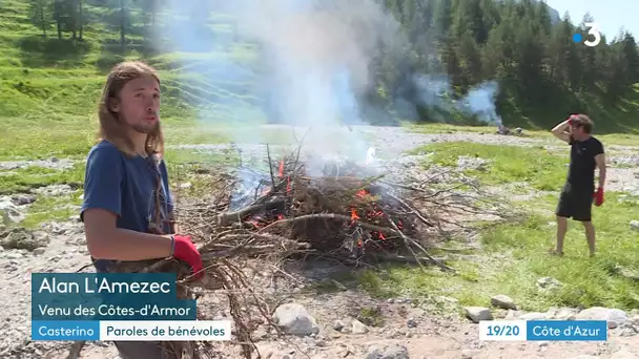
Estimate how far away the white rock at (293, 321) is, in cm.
409.8
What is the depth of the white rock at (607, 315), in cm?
419.5
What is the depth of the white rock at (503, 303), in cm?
456.6
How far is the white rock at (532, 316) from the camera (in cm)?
423.0
